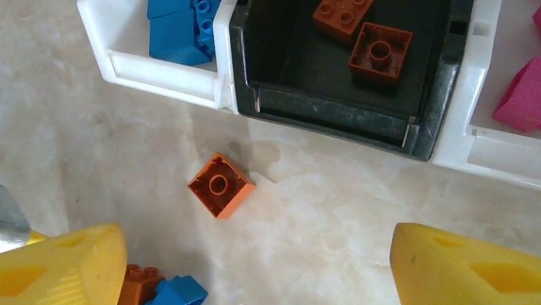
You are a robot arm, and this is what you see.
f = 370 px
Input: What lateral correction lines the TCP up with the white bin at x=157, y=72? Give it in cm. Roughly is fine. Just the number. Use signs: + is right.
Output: -7
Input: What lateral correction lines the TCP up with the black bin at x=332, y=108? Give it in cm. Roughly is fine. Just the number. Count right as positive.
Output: 4
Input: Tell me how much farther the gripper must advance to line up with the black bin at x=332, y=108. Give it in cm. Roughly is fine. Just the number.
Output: 13
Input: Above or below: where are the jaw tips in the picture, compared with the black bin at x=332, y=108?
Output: below
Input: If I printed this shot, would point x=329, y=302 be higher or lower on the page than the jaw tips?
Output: lower
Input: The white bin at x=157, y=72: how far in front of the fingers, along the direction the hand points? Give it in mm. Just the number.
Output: 180
